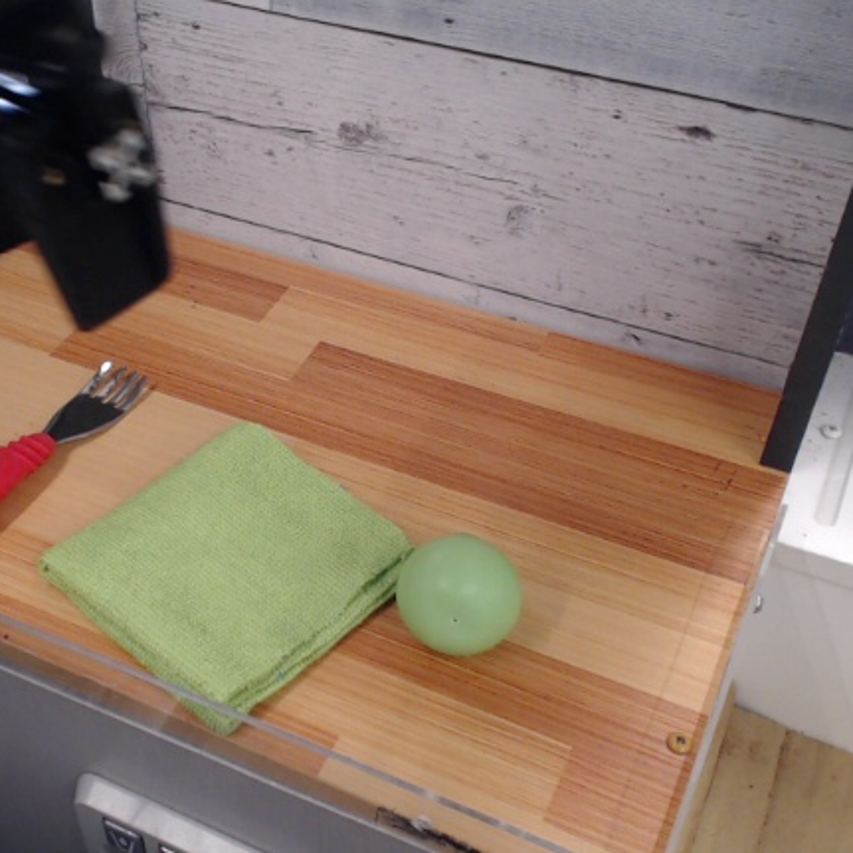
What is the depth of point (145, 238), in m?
0.27
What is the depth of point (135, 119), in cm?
24.4
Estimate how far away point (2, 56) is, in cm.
22.6
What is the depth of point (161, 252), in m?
0.27
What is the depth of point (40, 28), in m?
0.23
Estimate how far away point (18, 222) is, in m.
0.31
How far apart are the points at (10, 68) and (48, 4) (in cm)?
2.3
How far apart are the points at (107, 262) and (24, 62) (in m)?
0.05
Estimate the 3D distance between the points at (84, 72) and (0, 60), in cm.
1.7
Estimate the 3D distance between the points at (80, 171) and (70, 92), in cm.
1.8
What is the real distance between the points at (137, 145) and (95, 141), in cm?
0.8
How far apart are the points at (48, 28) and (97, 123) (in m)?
0.02
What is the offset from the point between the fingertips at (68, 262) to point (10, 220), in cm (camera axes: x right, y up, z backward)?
-1.7, 1.3, -1.4
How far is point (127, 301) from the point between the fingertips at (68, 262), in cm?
3.0
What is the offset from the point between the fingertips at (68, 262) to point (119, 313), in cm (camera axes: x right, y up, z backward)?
1.6, -1.5, 2.1
